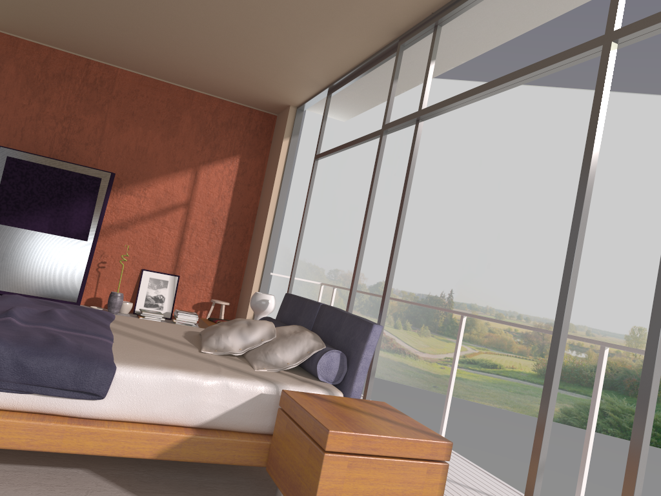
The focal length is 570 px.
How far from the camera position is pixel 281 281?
2511 centimetres

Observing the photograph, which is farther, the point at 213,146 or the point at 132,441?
the point at 213,146

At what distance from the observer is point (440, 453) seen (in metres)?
2.33

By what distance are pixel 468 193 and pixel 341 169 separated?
553cm

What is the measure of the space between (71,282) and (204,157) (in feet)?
7.26

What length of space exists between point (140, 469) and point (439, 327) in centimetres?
2074

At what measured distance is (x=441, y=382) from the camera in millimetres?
22561

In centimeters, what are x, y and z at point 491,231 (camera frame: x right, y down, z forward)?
(637, -65, 2266)

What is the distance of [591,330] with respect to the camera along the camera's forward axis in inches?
833

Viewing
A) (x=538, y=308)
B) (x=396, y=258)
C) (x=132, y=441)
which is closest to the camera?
(x=132, y=441)

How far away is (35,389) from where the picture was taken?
7.92ft

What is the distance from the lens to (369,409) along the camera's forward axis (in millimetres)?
2669

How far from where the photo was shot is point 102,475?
2721 millimetres

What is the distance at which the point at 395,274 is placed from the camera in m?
23.6

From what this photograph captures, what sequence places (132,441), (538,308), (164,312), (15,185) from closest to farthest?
(132,441)
(15,185)
(164,312)
(538,308)

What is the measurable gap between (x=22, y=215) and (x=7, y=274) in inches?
25.7

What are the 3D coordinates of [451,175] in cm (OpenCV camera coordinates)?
(495, -294, 2340)

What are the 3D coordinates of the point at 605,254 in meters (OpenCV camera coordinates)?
(10.23, 0.23, 21.31)

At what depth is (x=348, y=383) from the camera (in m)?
3.11

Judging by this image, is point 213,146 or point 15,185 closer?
point 15,185

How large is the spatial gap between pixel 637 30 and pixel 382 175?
22.0 metres

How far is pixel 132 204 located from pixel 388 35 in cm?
390

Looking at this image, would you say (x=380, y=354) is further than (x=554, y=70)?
Yes
